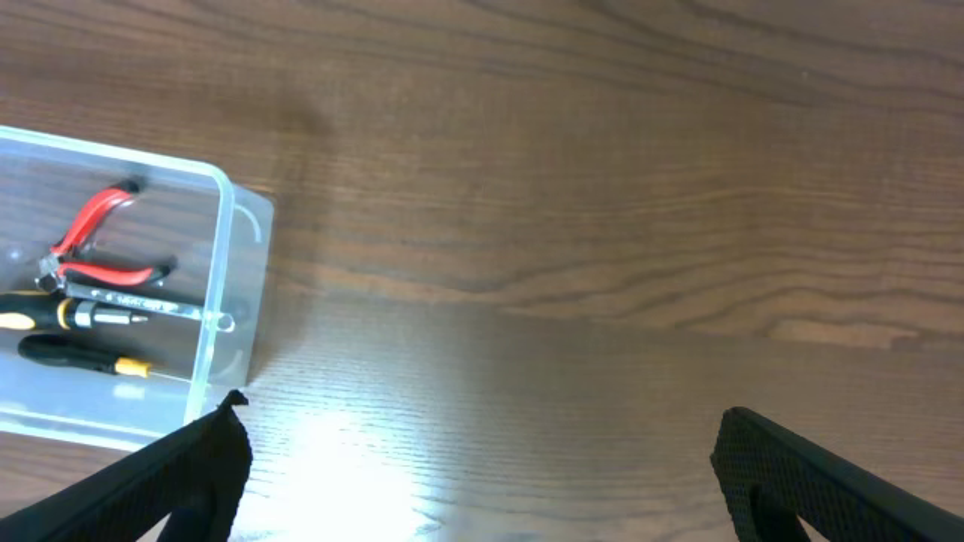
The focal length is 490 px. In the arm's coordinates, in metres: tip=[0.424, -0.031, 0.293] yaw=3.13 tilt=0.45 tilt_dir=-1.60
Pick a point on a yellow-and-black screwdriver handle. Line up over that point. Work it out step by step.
Yellow-and-black screwdriver handle: pixel (35, 310)
Going straight down, the gripper lands at: (475, 320)
Gap right in the picture ~ -0.345 m
Gap up in the picture ~ 0.006 m
Picture right, in the arm's axes = (cos(yaw), sin(yaw)) = (cos(3.13), sin(3.13)) = (-1.000, 0.012)
Picture up, in the arm's axes = (-sin(yaw), cos(yaw)) = (-0.012, -1.000)
Move = gap right * picture right + gap up * picture up = -0.345 * (-1.000, 0.012) + 0.006 * (-0.012, -1.000) = (0.345, -0.010) m
Target = tip + move = (0.424, -0.031) + (0.345, -0.010) = (0.769, -0.041) m
Length of the move = sqrt(0.345**2 + (-0.010)**2) = 0.345 m
Lined up already (within 0.02 m)? 0.345 >= 0.02, so no
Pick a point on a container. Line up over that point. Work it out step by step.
Container: pixel (196, 223)
Going straight down, the gripper lands at: (475, 320)
Gap right in the picture ~ -0.229 m
Gap up in the picture ~ 0.077 m
Picture right, in the arm's axes = (cos(yaw), sin(yaw)) = (cos(3.13), sin(3.13)) = (-1.000, 0.012)
Picture up, in the arm's axes = (-sin(yaw), cos(yaw)) = (-0.012, -1.000)
Move = gap right * picture right + gap up * picture up = -0.229 * (-1.000, 0.012) + 0.077 * (-0.012, -1.000) = (0.228, -0.080) m
Target = tip + move = (0.424, -0.031) + (0.228, -0.080) = (0.652, -0.111) m
Length of the move = sqrt(0.228**2 + (-0.080)**2) = 0.242 m
Lined up already (within 0.02 m)? 0.242 >= 0.02, so no
